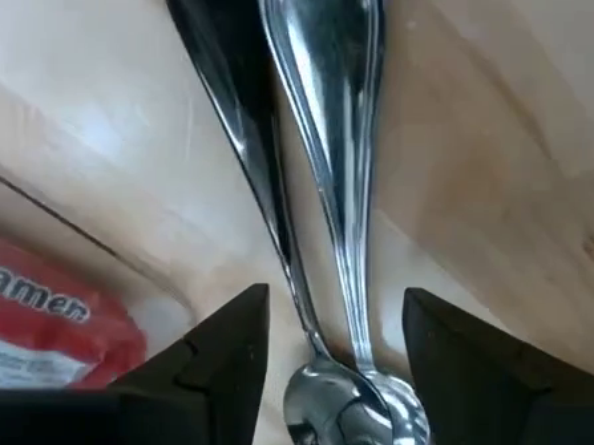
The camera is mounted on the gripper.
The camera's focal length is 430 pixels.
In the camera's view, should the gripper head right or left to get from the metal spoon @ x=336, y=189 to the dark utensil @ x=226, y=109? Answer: Left
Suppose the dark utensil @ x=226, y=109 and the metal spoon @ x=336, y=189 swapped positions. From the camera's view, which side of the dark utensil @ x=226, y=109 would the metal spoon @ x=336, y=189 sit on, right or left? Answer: Left
